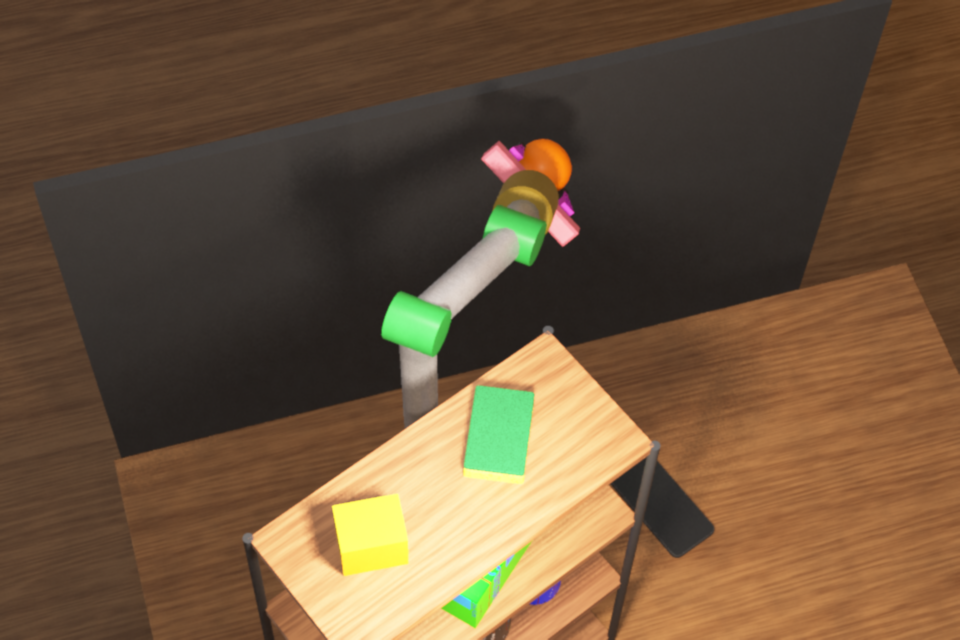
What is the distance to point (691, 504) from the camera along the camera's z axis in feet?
8.588

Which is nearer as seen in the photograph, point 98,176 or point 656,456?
point 656,456

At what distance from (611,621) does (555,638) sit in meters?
0.090

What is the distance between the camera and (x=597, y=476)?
200.4 centimetres

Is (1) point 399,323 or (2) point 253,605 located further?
(2) point 253,605

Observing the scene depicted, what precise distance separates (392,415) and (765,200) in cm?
76.7

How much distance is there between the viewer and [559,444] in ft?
6.635

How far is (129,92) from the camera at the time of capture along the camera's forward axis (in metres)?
3.887

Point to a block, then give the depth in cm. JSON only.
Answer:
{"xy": [371, 534], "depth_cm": 190.1}

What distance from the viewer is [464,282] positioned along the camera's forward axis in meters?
2.135

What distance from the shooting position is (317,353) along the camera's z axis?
10.056ft

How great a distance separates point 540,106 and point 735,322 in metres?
0.434

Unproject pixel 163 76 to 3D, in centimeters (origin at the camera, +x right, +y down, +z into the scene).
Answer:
(-65.0, -50.0, 390.9)

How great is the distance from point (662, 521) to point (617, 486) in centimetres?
7.9

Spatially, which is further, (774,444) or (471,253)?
(774,444)

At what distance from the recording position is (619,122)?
2.745m

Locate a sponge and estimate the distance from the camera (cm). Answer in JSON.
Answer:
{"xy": [499, 434], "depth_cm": 199.8}

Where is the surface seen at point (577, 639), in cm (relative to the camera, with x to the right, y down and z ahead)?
(12.9, 42.2, 251.1)

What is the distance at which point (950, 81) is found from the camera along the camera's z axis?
3946 millimetres
